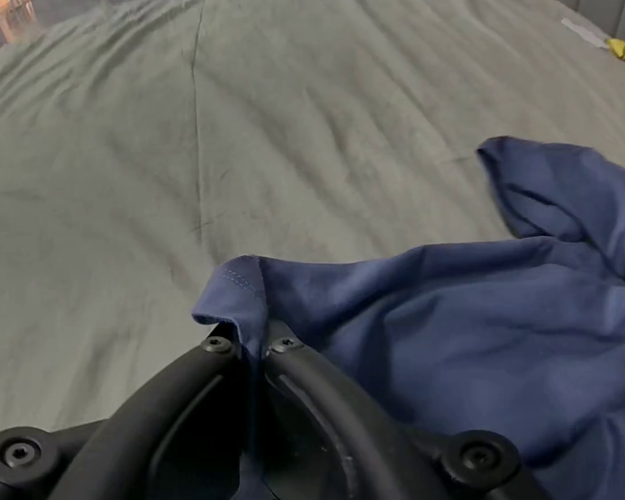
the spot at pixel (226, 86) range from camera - 29.1 cm
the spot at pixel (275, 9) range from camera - 41.8 cm
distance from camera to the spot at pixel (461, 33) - 41.5 cm
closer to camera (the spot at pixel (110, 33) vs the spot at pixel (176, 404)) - the spot at pixel (176, 404)
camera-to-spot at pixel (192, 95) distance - 28.2 cm
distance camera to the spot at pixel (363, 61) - 33.4 cm
